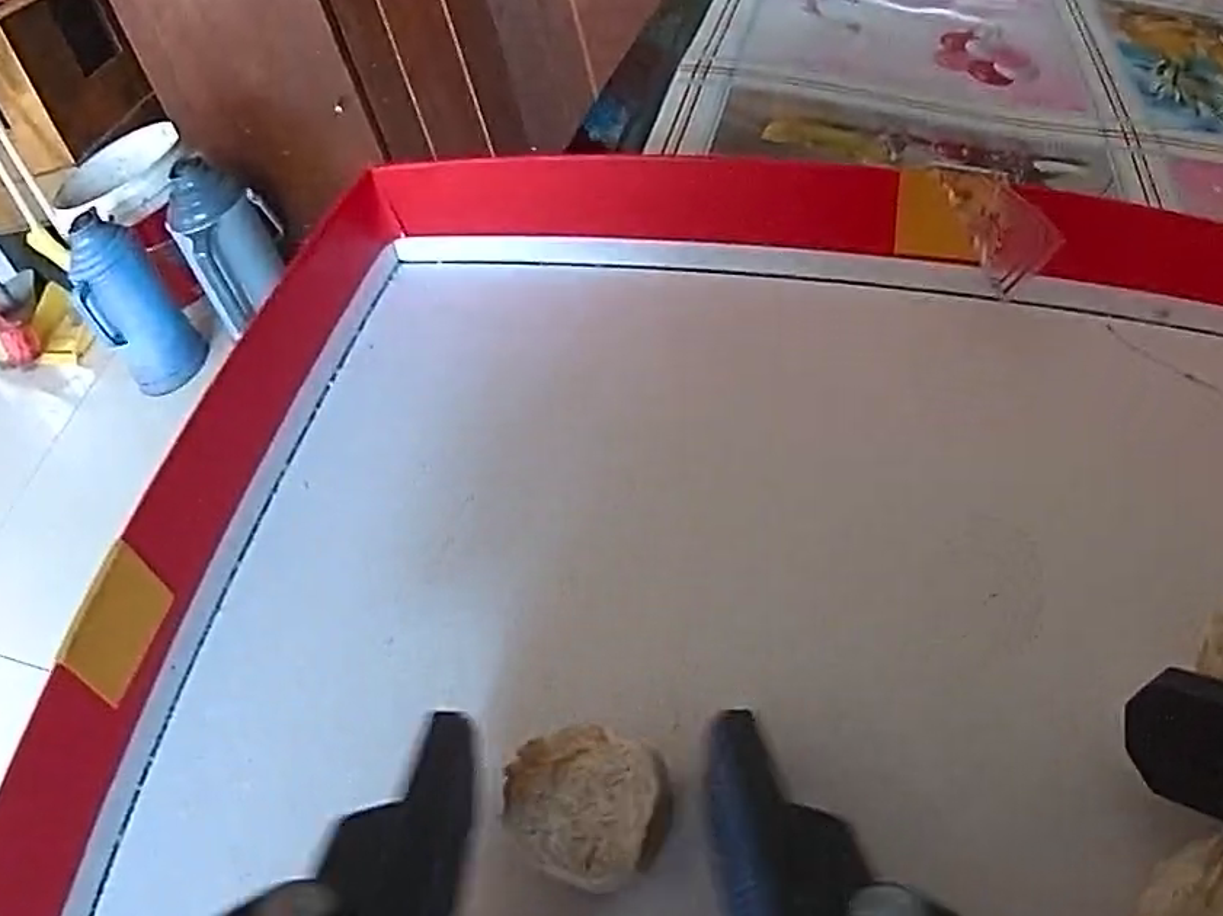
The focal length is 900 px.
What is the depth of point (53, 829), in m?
0.12
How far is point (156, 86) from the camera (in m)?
1.30
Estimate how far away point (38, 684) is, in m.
1.17
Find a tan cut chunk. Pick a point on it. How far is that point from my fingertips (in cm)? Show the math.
Where the fingertips would meet: pixel (584, 750), depth ≈ 13.1 cm
Tan cut chunk: pixel (582, 788), depth ≈ 11.5 cm
Ahead = object depth - fingertip depth = 11.5 - 13.1 = -1.6 cm
Right of the fingertips ≈ 0.0 cm
Down from the fingertips ≈ 0.1 cm
Straight-line distance = √(ahead² + right² + down²) = √((-1.6)² + 0.0² + 0.1²) = 1.6 cm
